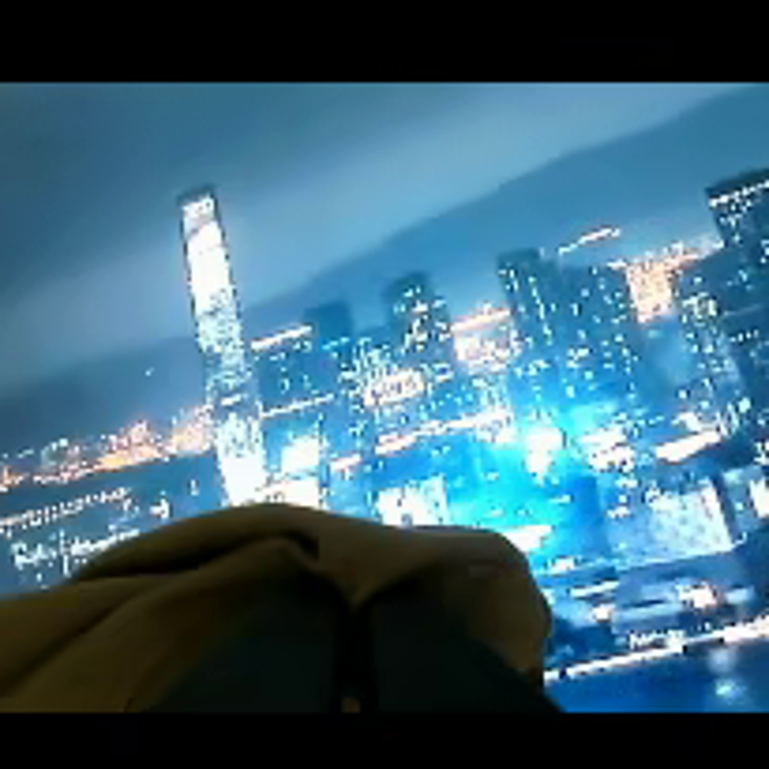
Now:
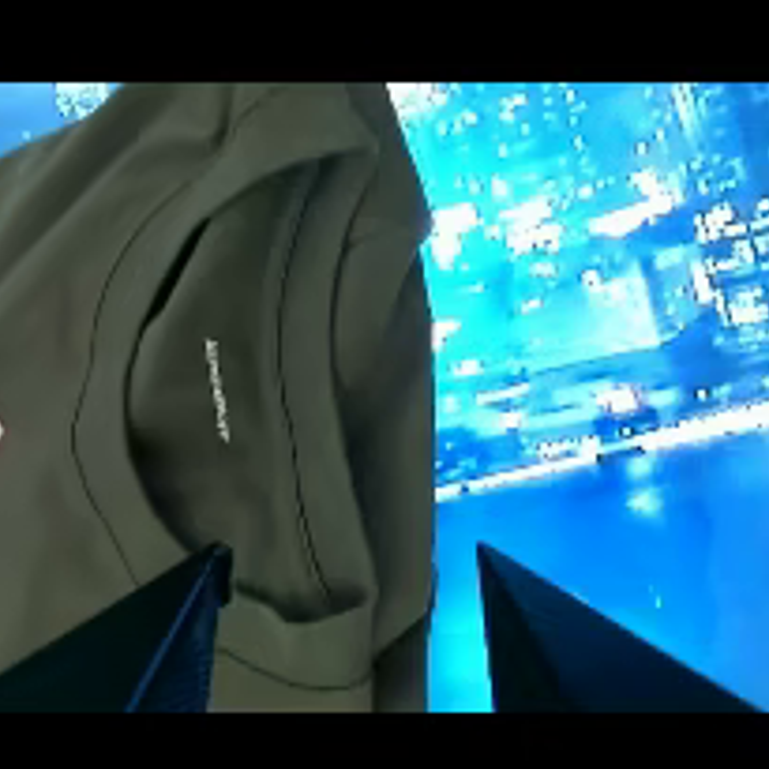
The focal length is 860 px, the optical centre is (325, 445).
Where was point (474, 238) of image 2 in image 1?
[562, 456]
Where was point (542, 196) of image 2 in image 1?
[616, 425]
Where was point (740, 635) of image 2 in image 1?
out of view
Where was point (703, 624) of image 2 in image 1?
out of view
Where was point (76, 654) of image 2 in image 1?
on the gripper
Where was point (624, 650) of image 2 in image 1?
on the gripper
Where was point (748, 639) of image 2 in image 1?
out of view
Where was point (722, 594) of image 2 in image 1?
out of view
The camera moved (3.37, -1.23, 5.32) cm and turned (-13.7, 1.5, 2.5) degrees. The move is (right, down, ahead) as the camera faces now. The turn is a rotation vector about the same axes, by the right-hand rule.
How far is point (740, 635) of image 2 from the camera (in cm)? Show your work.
Match in image 1: out of view, so can't triangulate
Depth ≈ 27.5 cm
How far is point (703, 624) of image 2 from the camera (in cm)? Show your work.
Match in image 1: out of view, so can't triangulate
Depth ≈ 27.7 cm
